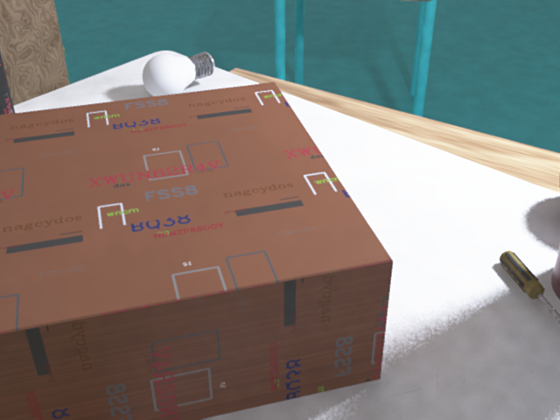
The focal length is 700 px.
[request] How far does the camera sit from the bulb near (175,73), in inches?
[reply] It's about 28.1 inches away.
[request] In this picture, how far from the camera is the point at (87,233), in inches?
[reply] The depth is 15.3 inches.
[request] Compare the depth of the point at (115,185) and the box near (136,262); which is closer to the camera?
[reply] The box near (136,262), I think.
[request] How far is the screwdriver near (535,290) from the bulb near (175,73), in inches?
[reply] roughly 16.4 inches
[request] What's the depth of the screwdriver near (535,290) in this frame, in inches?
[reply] 18.6 inches, roughly.
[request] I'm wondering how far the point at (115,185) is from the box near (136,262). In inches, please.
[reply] Approximately 3.2 inches.
